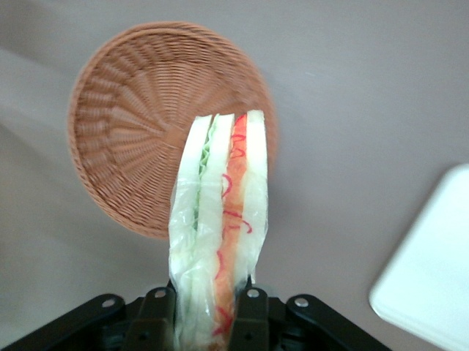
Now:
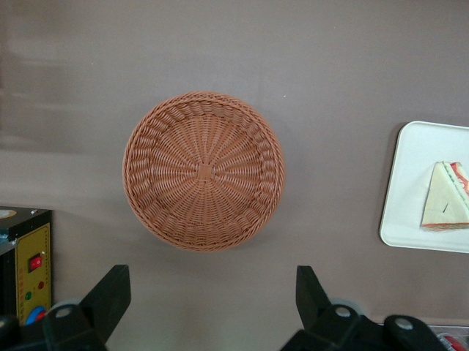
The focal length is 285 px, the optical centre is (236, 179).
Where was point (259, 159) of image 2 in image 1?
hidden
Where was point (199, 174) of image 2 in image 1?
[167, 136]
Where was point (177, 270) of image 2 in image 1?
[109, 243]
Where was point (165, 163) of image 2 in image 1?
[133, 109]
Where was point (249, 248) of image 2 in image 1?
hidden
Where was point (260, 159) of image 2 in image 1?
hidden
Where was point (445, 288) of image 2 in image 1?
out of view
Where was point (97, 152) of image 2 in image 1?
[59, 68]
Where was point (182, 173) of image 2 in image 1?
[148, 128]
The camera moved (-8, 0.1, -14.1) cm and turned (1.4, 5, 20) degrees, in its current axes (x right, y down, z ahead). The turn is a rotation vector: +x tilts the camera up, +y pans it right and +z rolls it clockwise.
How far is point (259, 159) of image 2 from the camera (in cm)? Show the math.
In image 1: hidden, so can't triangulate
Depth by eye ≈ 55.5 cm
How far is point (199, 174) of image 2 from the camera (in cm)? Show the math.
In image 1: (167, 136)
Lens distortion: small
Corrected for the turn = (167, 136) rotated by (-1.4, -5, -20) degrees = (131, 173)
Parallax in x = 131 - 199 = -68 px
Pixels from centre = 131 - 236 = -105 px
Depth = (focal length · move right - pixels from centre · move ahead) / parallax = (285 · (-8) - (-105) · (-14.1)) / (-68) = (-2280 - 1480.5) / (-68) = -3760.5 / (-68) = 55.3 cm
